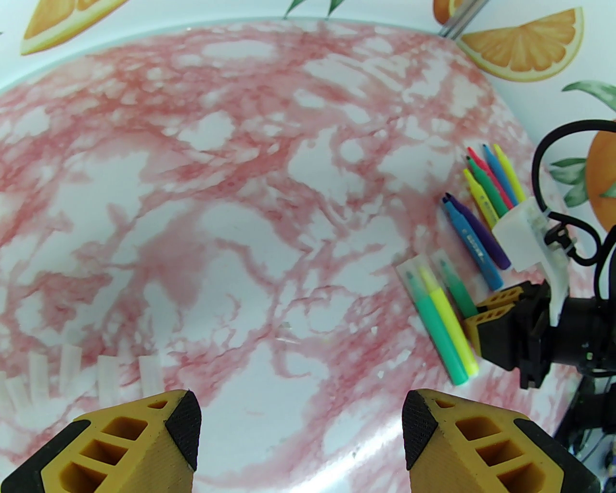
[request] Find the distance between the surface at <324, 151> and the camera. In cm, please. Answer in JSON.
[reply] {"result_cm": 29.4}
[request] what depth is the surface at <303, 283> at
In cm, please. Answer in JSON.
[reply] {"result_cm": 24.5}
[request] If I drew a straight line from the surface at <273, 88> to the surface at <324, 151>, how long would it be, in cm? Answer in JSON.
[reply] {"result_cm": 8.9}
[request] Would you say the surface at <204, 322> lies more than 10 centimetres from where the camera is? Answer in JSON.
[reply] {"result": true}
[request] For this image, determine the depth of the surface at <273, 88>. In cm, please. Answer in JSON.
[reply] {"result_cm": 30.4}
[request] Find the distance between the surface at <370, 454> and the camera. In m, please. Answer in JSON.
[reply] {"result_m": 0.214}
